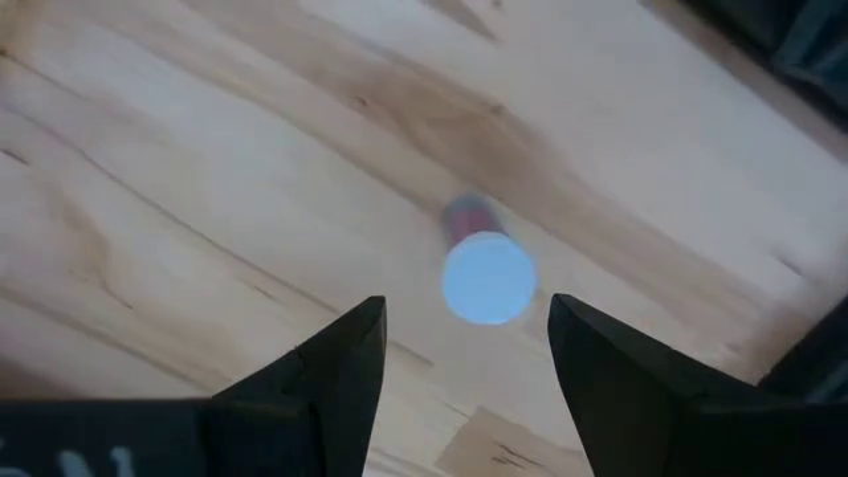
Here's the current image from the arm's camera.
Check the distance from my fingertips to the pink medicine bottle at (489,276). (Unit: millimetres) 17 mm
